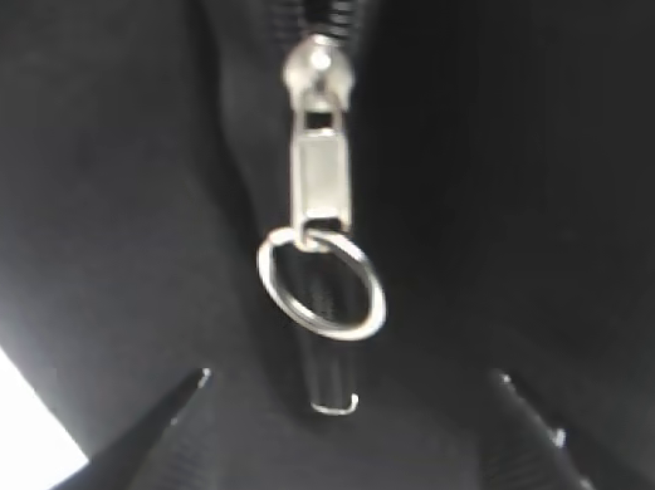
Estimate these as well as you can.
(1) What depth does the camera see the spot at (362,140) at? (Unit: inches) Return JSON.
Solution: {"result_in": 5.1}
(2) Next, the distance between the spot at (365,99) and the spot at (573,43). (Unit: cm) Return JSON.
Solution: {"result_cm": 4.0}
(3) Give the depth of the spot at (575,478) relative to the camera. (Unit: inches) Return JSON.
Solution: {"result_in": 3.1}
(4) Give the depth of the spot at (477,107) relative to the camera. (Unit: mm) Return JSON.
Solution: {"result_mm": 122}
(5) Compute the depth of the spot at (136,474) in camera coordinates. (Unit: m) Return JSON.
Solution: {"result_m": 0.081}
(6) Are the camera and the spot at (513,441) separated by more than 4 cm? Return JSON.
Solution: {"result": true}
